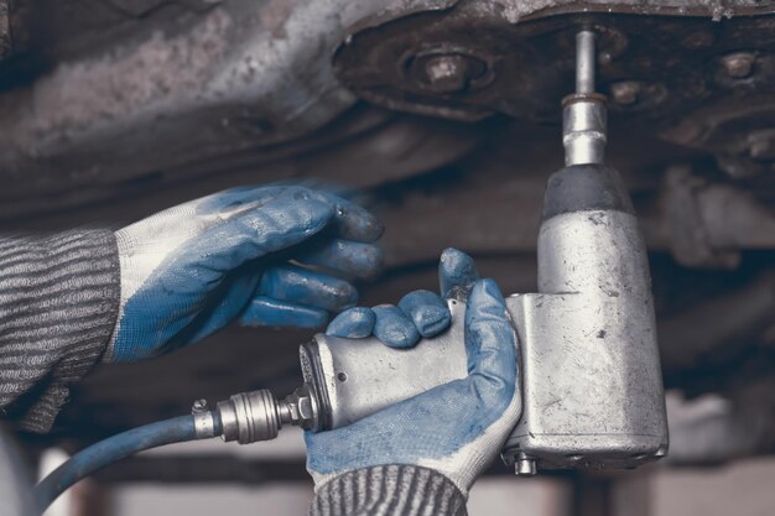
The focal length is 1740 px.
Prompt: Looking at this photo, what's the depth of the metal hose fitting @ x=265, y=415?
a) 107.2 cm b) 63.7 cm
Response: a

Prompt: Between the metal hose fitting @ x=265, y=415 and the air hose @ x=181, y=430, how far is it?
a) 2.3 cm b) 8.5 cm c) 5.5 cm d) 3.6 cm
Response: c

